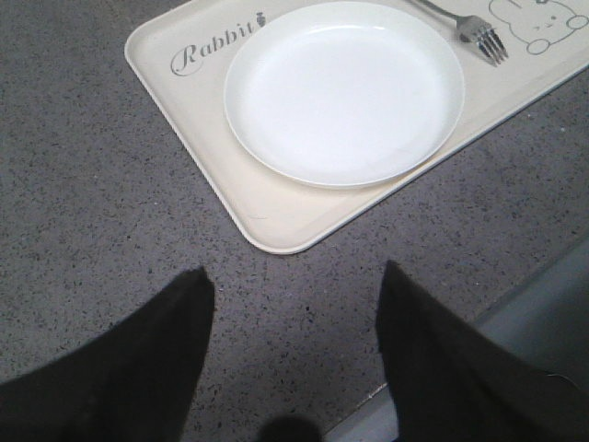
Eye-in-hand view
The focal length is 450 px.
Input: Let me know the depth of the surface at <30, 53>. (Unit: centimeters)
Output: Estimated at 42.5 centimeters.
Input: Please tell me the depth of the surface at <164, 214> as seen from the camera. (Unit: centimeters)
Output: Roughly 33.1 centimeters from the viewpoint.
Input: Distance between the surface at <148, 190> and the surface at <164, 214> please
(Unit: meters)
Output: Best guess: 0.025 meters.
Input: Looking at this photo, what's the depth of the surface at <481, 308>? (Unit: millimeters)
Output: 283 millimeters, roughly.
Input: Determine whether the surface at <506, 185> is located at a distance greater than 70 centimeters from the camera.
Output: no
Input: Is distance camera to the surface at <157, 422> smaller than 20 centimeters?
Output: yes
